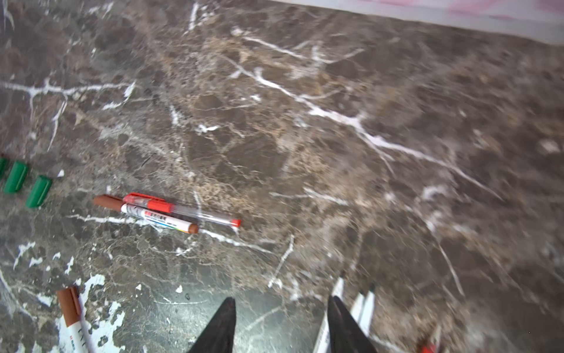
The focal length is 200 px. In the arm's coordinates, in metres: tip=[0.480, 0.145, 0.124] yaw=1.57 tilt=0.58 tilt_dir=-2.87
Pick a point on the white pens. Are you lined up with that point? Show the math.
White pens: pixel (368, 313)
Where the gripper would land: (297, 238)
Offset right in the image ≈ 0.065 m
Offset up in the image ≈ -0.059 m
Image right, in the arm's axes = (cos(yaw), sin(yaw)) = (cos(1.57), sin(1.57)) = (0.001, 1.000)
Image up, in the arm's axes = (-sin(yaw), cos(yaw)) = (-1.000, 0.001)
Move = offset right × image right + offset up × image up = 0.065 × (0.001, 1.000) + (-0.059) × (-1.000, 0.001) = (0.059, 0.065) m
New position = tip + move = (0.480, 0.145) + (0.059, 0.065) = (0.539, 0.210) m
Distance to move = √(0.059² + 0.065²) = 0.088 m
Lined up (within 0.02 m)? 0.088 ≥ 0.02, so no
